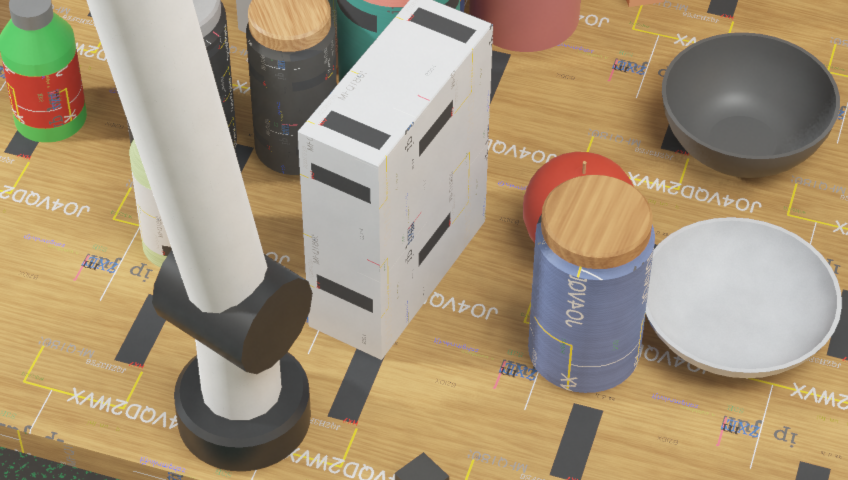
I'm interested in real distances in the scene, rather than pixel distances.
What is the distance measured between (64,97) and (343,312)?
286 mm

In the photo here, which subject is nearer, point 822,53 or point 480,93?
point 480,93

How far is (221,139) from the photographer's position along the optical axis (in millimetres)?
1191

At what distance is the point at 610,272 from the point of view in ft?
4.469

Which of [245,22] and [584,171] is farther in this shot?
[245,22]

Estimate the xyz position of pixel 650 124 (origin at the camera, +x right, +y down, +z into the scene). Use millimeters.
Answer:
(170, -87, 1623)

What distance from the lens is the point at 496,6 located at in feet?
5.403

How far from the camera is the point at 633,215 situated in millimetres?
1371

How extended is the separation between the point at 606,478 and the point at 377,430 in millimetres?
155

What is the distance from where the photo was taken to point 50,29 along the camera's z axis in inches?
60.84

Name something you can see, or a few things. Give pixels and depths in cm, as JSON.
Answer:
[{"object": "bowl", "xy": [749, 103], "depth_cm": 162.8}]

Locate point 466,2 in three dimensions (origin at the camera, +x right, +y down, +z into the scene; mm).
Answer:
(34, -188, 1710)

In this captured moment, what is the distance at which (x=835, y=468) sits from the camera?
1420mm

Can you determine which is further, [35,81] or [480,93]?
[35,81]

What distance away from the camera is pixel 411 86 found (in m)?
1.373

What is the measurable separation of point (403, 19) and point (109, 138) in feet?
0.999

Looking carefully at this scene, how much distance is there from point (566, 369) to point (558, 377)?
0.043 feet

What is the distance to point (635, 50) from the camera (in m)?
1.675
